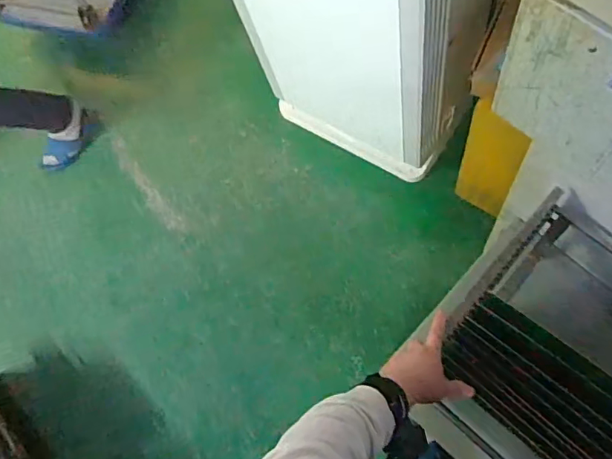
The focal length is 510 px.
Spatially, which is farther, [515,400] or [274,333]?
[274,333]

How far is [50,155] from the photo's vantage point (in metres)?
1.987

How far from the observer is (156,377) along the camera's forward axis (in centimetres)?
167.3

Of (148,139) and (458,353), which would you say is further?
(148,139)

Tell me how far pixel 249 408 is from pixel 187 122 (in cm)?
108.3

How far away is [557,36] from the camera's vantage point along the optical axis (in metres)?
0.592

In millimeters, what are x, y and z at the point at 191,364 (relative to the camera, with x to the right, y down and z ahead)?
(-358, 433, 1673)

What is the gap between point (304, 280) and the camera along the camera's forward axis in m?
1.699

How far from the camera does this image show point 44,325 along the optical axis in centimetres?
172.6

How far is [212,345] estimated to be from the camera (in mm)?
1675

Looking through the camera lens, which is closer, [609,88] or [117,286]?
[609,88]

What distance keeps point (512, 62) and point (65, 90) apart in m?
1.916

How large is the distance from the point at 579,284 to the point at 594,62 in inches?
22.38

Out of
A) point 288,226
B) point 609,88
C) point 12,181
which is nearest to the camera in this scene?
point 609,88

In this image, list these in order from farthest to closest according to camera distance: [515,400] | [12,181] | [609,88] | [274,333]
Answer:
[12,181]
[274,333]
[515,400]
[609,88]

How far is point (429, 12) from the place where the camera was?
3.303 feet

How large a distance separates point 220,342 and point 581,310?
109.2 centimetres

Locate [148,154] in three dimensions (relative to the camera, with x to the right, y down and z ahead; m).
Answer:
(-0.580, -0.281, 1.992)

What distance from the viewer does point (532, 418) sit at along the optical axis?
0.700m

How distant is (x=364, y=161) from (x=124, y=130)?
3.131 ft

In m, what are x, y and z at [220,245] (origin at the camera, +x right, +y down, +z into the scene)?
(-0.278, 0.056, 1.761)

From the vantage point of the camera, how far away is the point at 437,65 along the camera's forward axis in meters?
1.212

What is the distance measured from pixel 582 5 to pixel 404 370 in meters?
0.498
